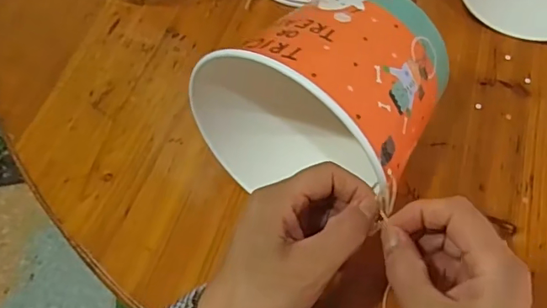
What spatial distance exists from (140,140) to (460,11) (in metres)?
0.350

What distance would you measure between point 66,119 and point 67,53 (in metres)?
0.073

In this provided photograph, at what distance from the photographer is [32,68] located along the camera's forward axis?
1.595 feet

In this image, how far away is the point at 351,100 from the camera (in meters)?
0.296

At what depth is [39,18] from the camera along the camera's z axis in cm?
52.2

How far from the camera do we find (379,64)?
0.320 m

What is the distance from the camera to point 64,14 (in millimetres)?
524

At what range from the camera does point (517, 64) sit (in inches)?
19.04

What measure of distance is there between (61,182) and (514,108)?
1.331 feet

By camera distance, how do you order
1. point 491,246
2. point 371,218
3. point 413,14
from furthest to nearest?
point 413,14, point 371,218, point 491,246

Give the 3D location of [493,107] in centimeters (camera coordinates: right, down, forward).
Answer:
(20.9, -4.4, 46.1)

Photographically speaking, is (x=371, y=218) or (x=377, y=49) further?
(x=377, y=49)

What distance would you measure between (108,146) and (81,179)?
1.38 inches

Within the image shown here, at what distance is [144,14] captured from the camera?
0.530 m

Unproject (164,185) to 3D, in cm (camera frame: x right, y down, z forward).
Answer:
(-8.8, 2.5, 43.9)

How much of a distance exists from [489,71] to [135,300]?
37.7 cm

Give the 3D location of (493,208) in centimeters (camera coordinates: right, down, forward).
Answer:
(18.7, 4.6, 41.4)

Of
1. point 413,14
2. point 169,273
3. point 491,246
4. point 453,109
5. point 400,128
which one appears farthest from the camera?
point 453,109

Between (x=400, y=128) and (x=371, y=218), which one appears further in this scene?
(x=400, y=128)

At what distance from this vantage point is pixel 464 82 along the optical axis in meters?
0.477

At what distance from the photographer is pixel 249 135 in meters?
0.419

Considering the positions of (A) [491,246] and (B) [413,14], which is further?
(B) [413,14]
